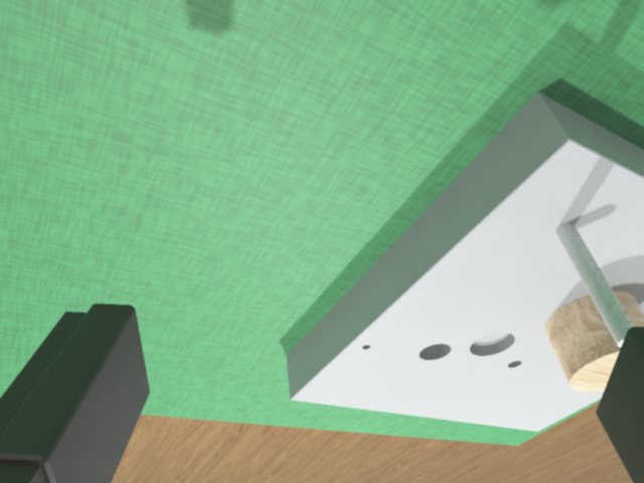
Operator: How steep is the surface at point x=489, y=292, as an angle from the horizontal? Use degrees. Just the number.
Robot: 0
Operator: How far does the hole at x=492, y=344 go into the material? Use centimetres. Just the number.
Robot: 0.6
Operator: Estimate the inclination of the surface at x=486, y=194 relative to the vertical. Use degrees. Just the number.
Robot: 0
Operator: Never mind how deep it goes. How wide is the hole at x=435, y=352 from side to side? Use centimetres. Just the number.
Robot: 1.8
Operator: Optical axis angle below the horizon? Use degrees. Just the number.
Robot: 40
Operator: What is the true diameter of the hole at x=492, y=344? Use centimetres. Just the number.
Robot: 2.6
